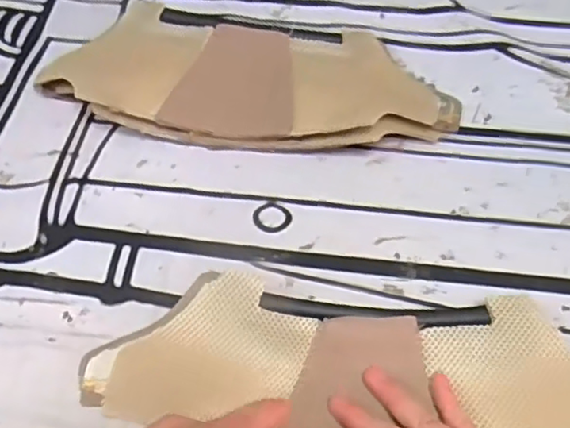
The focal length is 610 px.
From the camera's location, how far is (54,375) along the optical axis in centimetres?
41.3

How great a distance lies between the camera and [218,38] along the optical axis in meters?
0.568

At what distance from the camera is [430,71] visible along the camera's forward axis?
583mm

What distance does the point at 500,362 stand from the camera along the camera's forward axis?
401mm

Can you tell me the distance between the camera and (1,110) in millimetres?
566

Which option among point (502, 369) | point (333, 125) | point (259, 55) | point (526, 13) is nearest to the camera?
point (502, 369)

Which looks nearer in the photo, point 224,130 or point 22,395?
point 22,395

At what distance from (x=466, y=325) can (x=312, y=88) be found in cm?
23.7

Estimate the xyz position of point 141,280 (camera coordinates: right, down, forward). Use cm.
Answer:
(-10.7, 5.1, 45.9)

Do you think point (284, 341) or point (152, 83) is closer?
point (284, 341)

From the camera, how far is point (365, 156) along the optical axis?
1.725ft

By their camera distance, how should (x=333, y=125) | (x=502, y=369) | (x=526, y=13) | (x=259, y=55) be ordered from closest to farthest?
(x=502, y=369)
(x=333, y=125)
(x=259, y=55)
(x=526, y=13)

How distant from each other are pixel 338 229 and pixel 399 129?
0.099 m

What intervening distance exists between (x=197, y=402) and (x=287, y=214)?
0.173m

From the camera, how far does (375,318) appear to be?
16.18 inches

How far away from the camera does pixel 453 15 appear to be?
0.618 m

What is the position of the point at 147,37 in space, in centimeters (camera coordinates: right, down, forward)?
(-11.9, -15.1, 56.4)

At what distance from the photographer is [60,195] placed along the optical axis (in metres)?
0.508

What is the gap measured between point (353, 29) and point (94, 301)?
34.7 cm

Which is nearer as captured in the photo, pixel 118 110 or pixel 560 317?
pixel 560 317

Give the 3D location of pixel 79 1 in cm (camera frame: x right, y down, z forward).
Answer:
(-20.7, -21.1, 66.0)

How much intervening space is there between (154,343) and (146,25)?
0.996 feet

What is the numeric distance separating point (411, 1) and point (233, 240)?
32.6cm
